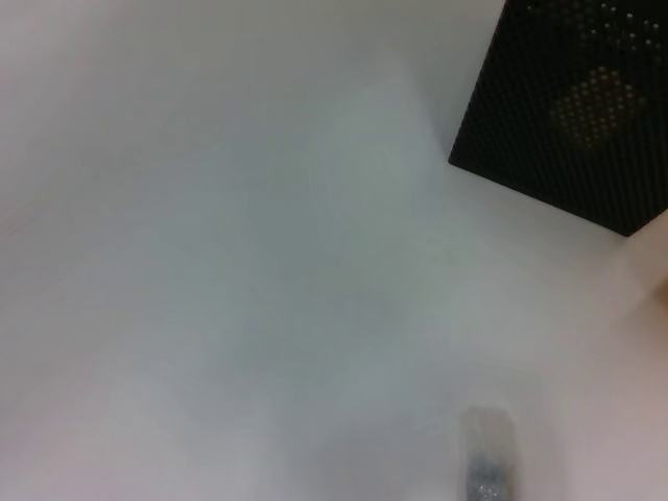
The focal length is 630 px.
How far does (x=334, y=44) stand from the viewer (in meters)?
0.256

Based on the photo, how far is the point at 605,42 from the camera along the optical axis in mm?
162

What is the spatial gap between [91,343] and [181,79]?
10.7cm

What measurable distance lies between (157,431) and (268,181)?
9.6 cm

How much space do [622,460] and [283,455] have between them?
11.1 centimetres

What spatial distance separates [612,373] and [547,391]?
0.077 feet

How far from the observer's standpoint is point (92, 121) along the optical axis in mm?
245

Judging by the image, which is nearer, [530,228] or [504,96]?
[504,96]

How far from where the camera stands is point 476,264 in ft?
0.749

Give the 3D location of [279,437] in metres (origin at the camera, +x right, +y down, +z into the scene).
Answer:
(-0.020, 0.062, 0.210)

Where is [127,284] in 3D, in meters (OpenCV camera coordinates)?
(-0.076, 0.012, 0.226)

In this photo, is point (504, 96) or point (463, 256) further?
point (463, 256)

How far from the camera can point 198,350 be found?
0.218 meters

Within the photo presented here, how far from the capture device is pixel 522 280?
227 millimetres

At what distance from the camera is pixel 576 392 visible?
215 millimetres

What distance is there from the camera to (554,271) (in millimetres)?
228

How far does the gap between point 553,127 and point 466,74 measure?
6.7cm

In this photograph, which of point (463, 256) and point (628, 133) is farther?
point (463, 256)

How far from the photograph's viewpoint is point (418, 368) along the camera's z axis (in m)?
0.217

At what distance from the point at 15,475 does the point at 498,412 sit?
0.159m

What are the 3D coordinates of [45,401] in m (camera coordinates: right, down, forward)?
(-0.099, 0.050, 0.213)
